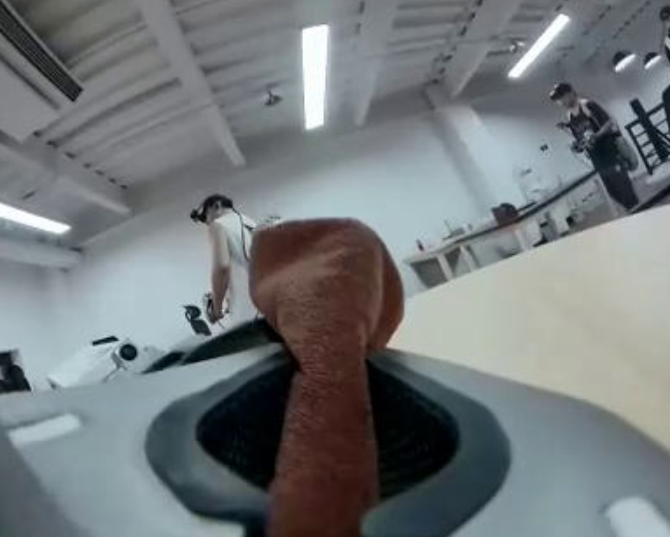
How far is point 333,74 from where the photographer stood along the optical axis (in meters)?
2.576

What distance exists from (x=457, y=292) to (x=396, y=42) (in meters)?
3.177

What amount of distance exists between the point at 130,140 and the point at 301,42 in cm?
231.4

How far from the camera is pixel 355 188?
346.3cm

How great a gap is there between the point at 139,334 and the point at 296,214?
2.708 m

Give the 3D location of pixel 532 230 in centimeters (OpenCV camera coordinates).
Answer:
(289.5, -45.8, 331.3)

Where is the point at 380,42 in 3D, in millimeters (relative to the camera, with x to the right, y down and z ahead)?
(464, -2195, 1987)

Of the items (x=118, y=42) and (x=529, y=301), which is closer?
(x=529, y=301)

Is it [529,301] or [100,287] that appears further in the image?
[100,287]

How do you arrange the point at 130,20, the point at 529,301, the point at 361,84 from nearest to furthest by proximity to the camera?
the point at 529,301, the point at 130,20, the point at 361,84

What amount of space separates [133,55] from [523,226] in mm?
3210

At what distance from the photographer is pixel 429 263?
334.3cm

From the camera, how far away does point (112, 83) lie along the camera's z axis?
150.0 cm

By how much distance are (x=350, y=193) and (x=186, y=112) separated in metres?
2.271

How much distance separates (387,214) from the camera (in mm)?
3465

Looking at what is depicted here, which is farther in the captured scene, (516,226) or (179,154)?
(179,154)

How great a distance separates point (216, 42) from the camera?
160.8 centimetres

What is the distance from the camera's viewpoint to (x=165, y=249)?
10.552 ft

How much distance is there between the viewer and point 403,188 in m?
3.509

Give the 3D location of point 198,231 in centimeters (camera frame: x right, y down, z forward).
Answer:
(-182.6, -44.4, 327.0)

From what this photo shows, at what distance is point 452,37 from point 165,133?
384.3cm

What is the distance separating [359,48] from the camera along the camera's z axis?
7.205 ft

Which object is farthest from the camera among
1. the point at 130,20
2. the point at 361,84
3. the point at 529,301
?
the point at 361,84
